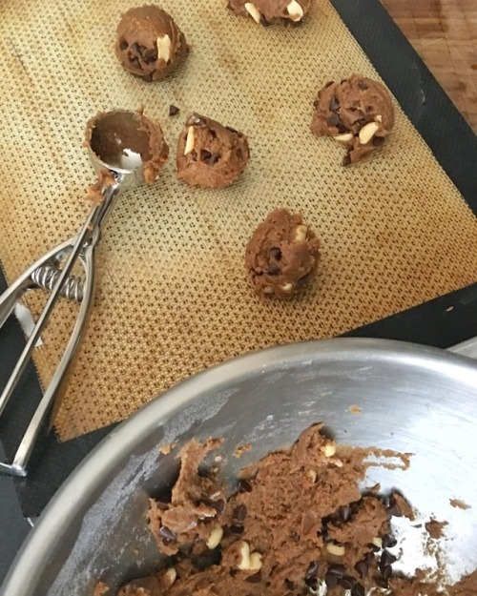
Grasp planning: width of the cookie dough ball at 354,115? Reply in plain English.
4.3 centimeters or so.
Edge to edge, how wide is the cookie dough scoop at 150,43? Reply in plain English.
4.1 centimeters, roughly.
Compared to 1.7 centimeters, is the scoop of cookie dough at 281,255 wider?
yes
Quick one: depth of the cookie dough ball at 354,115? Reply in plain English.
53.8 centimeters from the camera.
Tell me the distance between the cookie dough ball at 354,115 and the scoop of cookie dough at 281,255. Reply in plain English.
Estimated: 9.4 centimeters.
